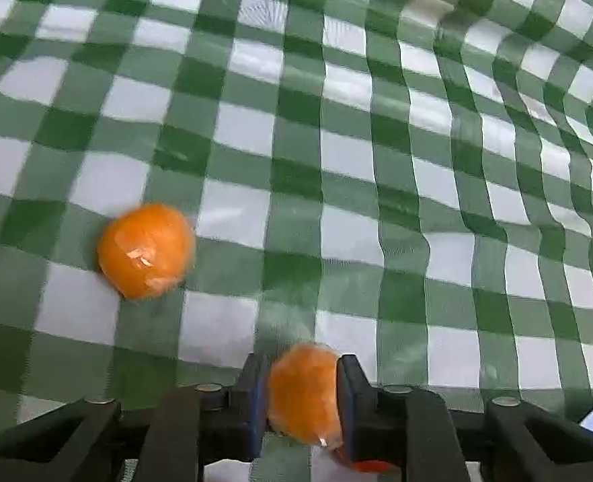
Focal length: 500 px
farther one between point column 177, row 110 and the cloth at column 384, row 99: cloth at column 384, row 99
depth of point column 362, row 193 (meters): 0.268
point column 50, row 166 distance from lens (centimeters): 20.6
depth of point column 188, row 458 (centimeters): 7.3
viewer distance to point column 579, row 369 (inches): 10.3
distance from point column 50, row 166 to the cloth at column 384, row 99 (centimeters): 20.9
